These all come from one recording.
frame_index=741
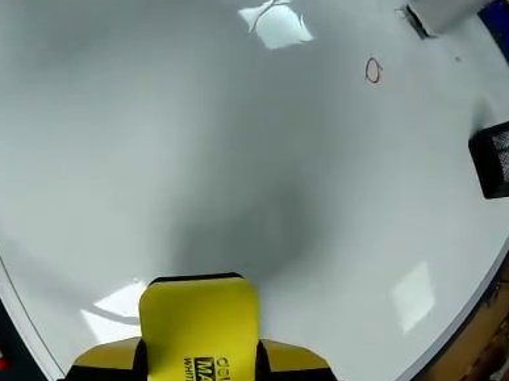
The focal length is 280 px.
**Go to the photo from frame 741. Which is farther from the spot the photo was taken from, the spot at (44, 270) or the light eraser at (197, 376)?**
Looking at the spot at (44, 270) and the light eraser at (197, 376), the one further back is the spot at (44, 270).

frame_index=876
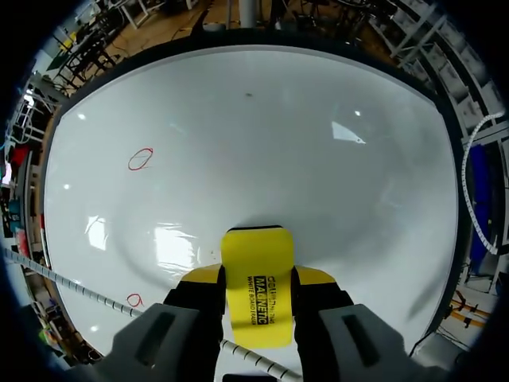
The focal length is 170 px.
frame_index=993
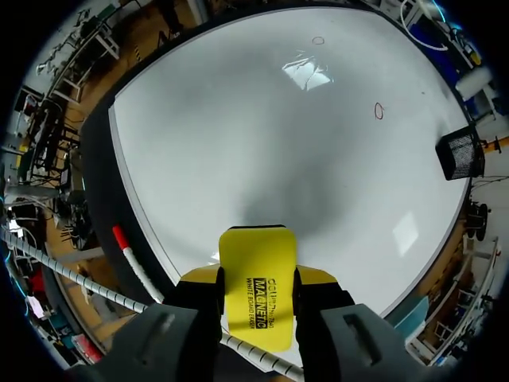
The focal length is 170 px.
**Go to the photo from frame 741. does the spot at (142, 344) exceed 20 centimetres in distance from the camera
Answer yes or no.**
No

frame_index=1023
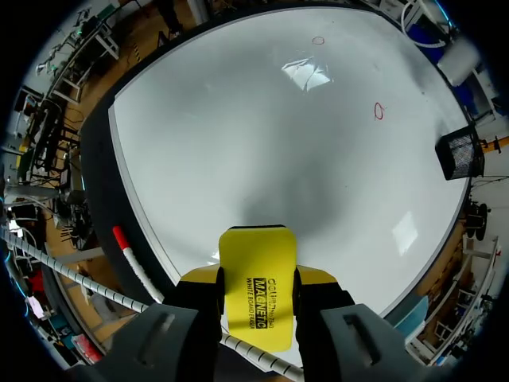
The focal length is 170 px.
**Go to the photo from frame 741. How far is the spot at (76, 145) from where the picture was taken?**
The distance between the lens and the spot at (76, 145) is 15.7 centimetres.

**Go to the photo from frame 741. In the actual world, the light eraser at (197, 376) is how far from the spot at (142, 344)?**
As the crow flies, the light eraser at (197, 376) to the spot at (142, 344) is 2.3 centimetres.

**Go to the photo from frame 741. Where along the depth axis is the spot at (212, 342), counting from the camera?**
The spot at (212, 342) lies at roughly 8.6 centimetres from the camera.

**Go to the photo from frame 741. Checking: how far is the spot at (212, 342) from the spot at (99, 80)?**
Between the spot at (212, 342) and the spot at (99, 80), the distance is 18.5 centimetres.

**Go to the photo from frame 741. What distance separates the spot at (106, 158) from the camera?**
Along the camera's viewing axis, the spot at (106, 158) is 16.1 centimetres out.

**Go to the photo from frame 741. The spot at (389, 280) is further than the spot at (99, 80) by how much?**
The depth of the spot at (389, 280) exceeds that of the spot at (99, 80) by 3.0 centimetres.

